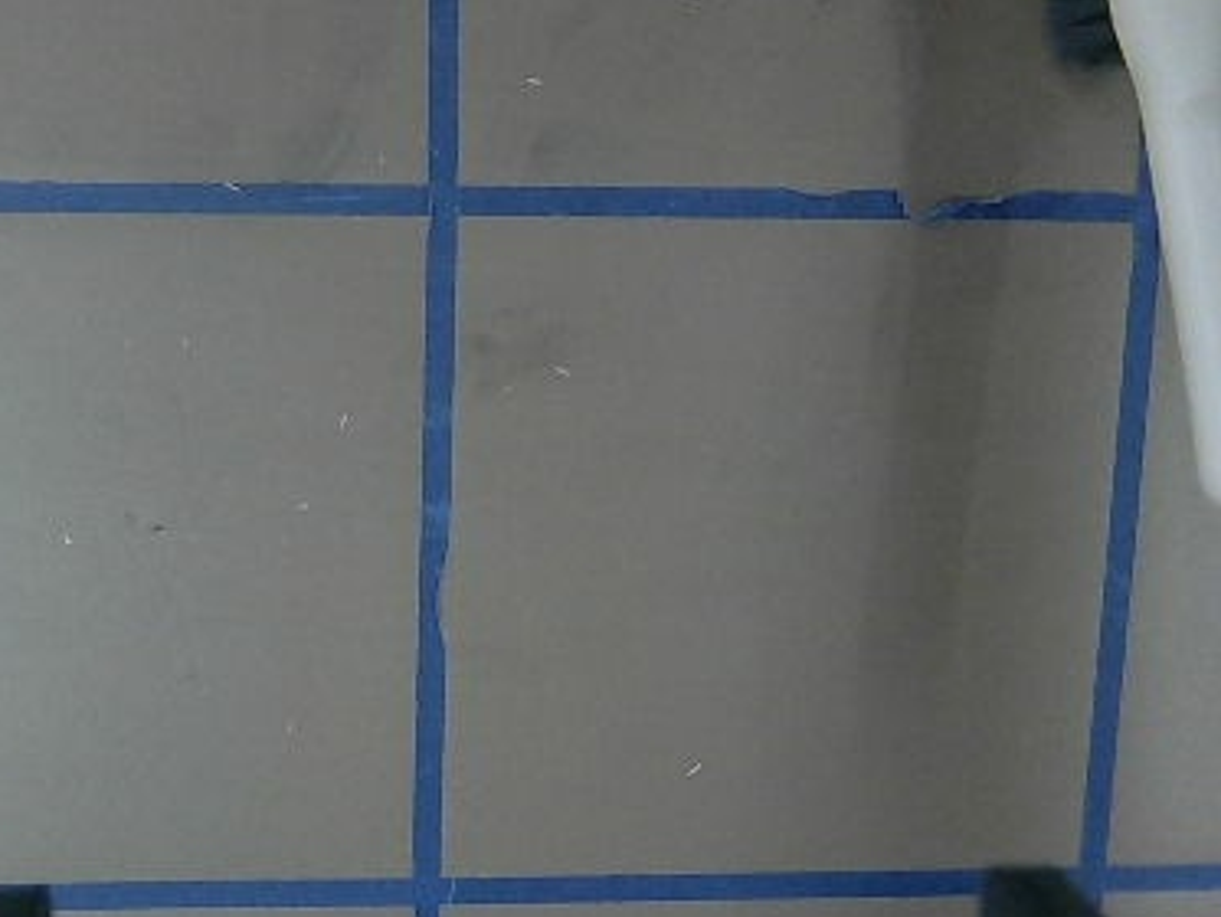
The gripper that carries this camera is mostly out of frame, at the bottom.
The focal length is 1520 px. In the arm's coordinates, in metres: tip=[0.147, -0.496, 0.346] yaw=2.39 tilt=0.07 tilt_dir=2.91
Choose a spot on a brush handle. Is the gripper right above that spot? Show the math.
Brush handle: pixel (1206, 221)
Spot straight below the gripper: (374, 470)
Gap right in the picture ≈ 0.237 m
Gap up in the picture ≈ 0.075 m
Picture right, in the arm's axes = (cos(yaw), sin(yaw)) = (cos(2.39), sin(2.39)) = (-0.731, 0.683)
Picture up, in the arm's axes = (-sin(yaw), cos(yaw)) = (-0.683, -0.731)
Move = gap right × picture right + gap up × picture up = 0.237 × (-0.731, 0.683) + 0.075 × (-0.683, -0.731) = (-0.224, 0.107) m
Goal = tip + move = (0.147, -0.496) + (-0.224, 0.107) = (-0.077, -0.389) m
Length of the move = √((-0.224)² + 0.107²) = 0.248 m
Lined up (within 0.02 m)? 0.248 ≥ 0.02, so no
